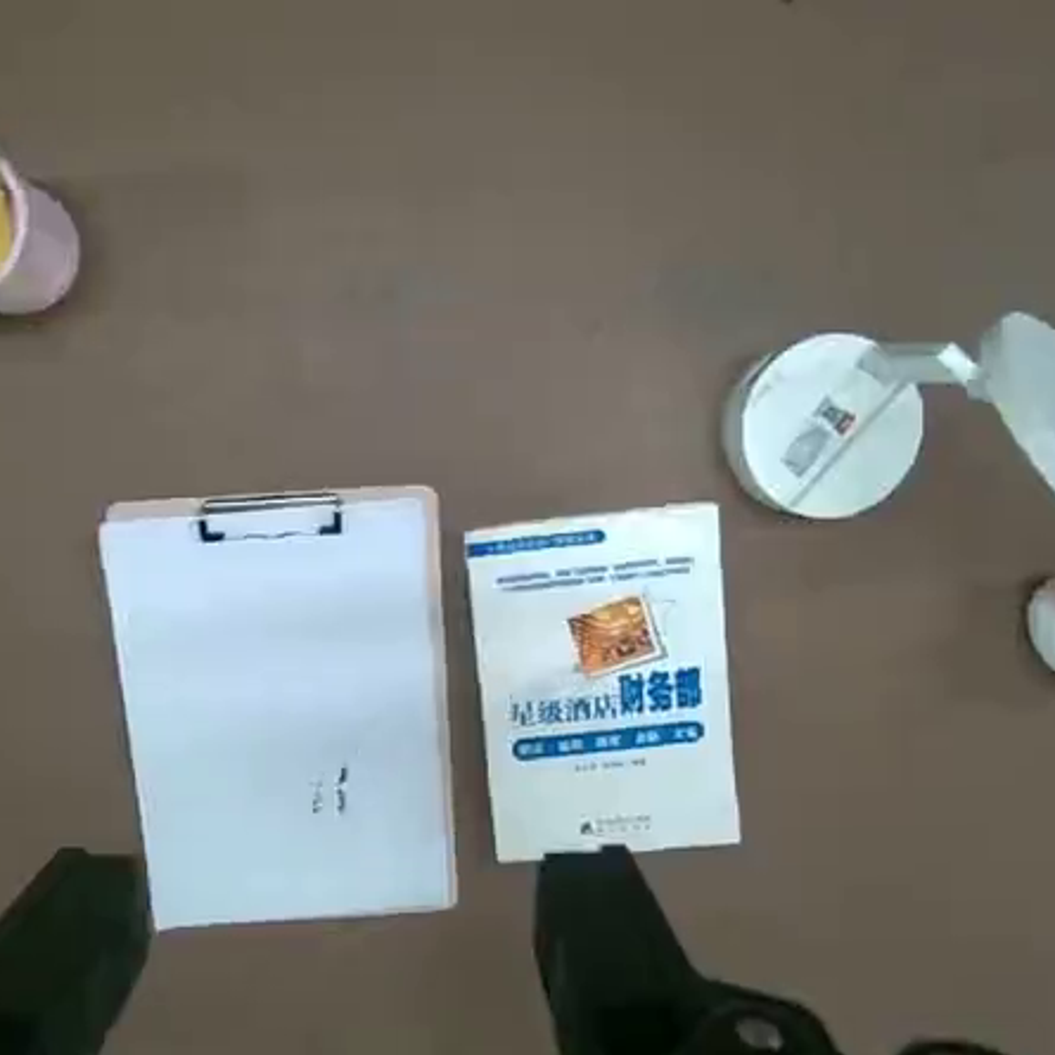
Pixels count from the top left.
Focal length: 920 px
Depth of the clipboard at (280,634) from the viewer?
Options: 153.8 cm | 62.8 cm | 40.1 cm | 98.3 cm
62.8 cm

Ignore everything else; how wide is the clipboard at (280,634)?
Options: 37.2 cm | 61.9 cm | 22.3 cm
22.3 cm

